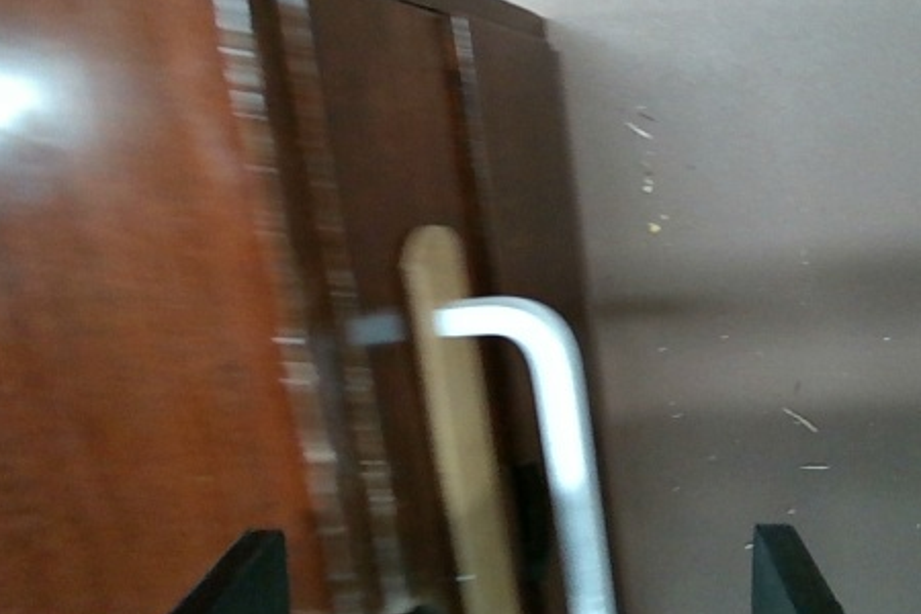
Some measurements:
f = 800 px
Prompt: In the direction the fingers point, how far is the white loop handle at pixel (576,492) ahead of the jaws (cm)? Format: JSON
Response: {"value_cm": 3.6}

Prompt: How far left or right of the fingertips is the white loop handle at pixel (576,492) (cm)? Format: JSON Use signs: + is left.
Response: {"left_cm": -1.1}

